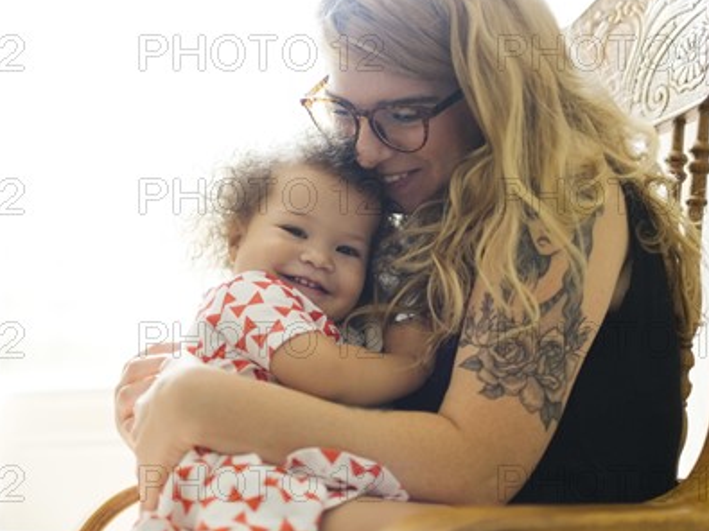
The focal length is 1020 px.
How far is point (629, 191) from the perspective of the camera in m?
1.19

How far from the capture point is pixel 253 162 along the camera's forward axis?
54.6 inches

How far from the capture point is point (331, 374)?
3.76ft

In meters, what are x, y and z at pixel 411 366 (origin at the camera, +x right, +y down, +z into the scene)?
(0.07, 0.12, 1.19)

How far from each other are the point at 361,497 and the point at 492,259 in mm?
288

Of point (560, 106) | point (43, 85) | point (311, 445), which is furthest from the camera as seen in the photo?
point (43, 85)

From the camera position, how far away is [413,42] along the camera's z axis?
3.92 ft

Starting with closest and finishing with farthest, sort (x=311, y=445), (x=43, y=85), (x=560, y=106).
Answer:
1. (x=311, y=445)
2. (x=560, y=106)
3. (x=43, y=85)

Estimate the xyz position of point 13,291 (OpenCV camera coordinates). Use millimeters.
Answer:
(-756, 58, 2241)

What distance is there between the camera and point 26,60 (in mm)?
2207

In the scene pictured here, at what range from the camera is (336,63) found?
48.7 inches

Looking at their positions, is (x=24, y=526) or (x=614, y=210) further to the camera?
(x=24, y=526)

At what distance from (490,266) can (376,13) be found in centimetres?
34

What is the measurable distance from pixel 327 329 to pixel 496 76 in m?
0.35

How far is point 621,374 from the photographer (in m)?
1.13

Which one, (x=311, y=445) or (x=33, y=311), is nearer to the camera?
(x=311, y=445)

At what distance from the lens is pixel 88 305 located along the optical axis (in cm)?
229

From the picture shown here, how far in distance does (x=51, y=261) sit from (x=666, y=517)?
163cm

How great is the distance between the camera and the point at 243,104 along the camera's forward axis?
2263 millimetres

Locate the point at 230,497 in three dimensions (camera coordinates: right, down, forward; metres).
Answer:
(-0.12, 0.23, 1.00)

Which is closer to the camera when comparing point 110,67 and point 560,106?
point 560,106

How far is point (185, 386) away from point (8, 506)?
4.55ft

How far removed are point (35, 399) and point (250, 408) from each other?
137 cm
